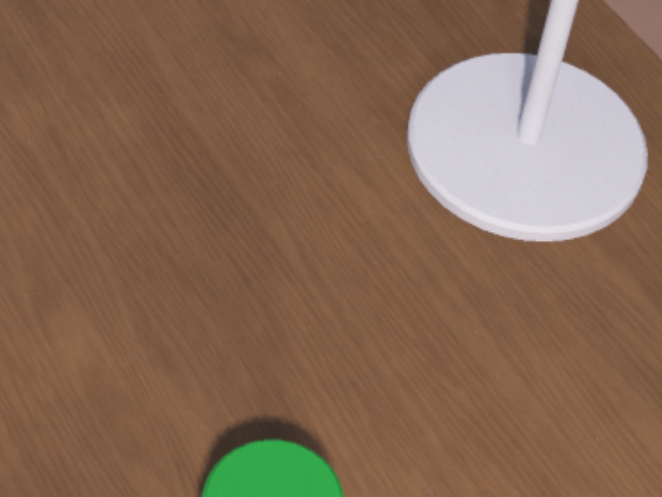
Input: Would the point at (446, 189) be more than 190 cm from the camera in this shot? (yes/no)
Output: No
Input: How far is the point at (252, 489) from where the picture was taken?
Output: The point at (252, 489) sits about 67.7 cm away.
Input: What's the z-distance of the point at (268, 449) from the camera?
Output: Roughly 68.9 cm from the viewpoint.
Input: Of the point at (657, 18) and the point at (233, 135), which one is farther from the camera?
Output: The more distant is the point at (657, 18).
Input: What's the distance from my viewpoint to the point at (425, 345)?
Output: Looks like 89.9 cm.
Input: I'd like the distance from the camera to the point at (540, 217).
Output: It's roughly 94.7 cm from the lens.
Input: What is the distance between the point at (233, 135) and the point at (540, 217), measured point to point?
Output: 20.2 cm
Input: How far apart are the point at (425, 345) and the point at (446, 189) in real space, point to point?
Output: Approximately 10.9 cm.
